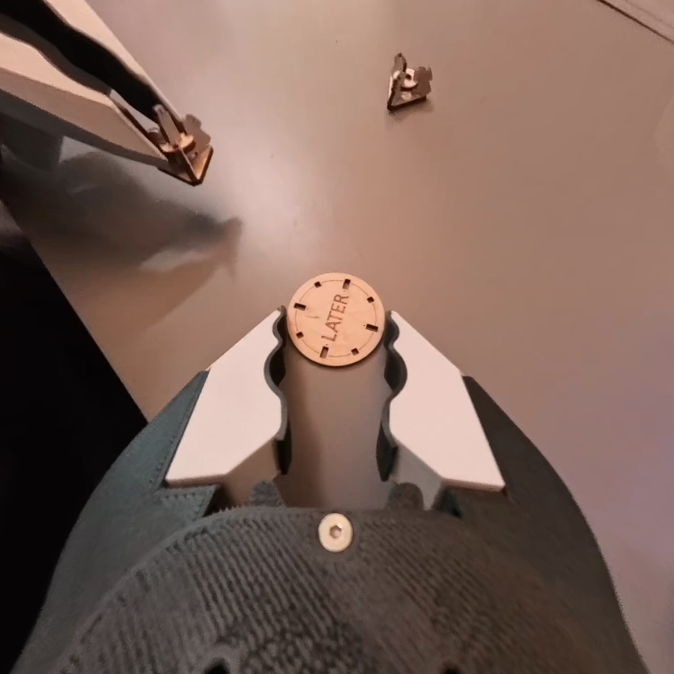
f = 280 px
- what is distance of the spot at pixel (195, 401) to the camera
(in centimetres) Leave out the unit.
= 8.1
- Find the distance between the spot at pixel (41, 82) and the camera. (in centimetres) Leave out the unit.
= 10.4
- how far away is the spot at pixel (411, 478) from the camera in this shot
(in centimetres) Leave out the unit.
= 7.0
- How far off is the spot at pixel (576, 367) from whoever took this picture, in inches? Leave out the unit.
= 5.9
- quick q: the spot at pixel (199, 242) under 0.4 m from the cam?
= yes
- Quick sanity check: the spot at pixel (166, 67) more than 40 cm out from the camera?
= no
